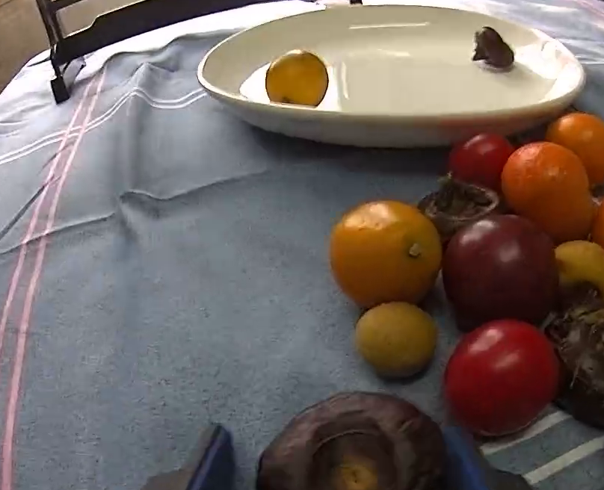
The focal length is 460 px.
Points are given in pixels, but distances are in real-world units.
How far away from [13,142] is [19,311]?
0.779ft

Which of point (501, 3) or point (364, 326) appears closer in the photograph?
point (364, 326)

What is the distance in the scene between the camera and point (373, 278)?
0.138 meters

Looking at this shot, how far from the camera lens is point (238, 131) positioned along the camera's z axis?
27.5 cm

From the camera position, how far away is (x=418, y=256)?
135 millimetres

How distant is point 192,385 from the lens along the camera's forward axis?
142 millimetres

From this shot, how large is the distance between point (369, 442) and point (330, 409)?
0.014 metres

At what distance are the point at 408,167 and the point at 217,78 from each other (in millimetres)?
149

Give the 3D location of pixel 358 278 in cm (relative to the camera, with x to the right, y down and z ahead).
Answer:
(1.7, 1.0, 14.0)

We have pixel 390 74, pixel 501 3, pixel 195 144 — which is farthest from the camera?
pixel 501 3

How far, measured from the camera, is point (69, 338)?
16.8 centimetres

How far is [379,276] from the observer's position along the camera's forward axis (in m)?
0.137

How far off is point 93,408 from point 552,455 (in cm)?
14.9

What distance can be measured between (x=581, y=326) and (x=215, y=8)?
52.7cm

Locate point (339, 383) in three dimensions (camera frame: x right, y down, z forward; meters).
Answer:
(0.011, 0.042, 0.136)

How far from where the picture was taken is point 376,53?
0.348m

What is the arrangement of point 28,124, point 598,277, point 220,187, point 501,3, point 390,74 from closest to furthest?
point 598,277, point 220,187, point 390,74, point 28,124, point 501,3

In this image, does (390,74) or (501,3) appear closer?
(390,74)

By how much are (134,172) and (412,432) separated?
0.681 ft

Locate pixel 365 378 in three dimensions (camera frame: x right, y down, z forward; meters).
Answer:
(0.019, 0.041, 0.136)

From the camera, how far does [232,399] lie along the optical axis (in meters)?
0.136

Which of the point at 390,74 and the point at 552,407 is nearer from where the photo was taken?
the point at 552,407

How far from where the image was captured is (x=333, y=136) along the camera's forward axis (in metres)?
0.218
